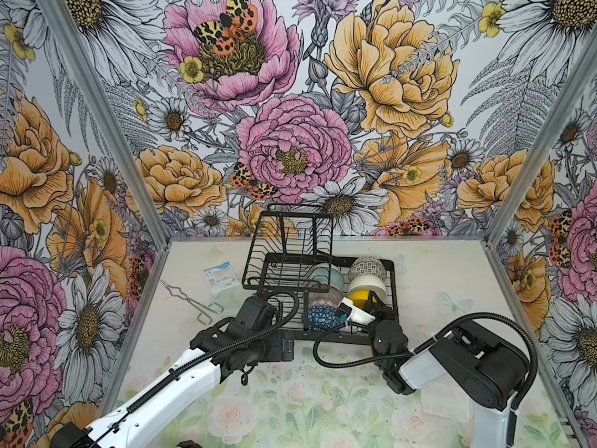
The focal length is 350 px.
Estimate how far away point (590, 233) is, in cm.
84.3
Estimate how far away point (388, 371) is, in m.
0.767
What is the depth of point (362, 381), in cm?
90.8
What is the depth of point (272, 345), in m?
0.733
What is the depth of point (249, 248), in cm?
87.4
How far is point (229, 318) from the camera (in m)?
0.633
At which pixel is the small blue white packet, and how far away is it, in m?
(220, 277), 1.120 m
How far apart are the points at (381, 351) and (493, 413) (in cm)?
26.1
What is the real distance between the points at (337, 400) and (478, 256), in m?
0.727
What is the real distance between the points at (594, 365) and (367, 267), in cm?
62.0
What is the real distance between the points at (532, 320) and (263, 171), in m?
0.951
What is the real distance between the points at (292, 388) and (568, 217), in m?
0.854
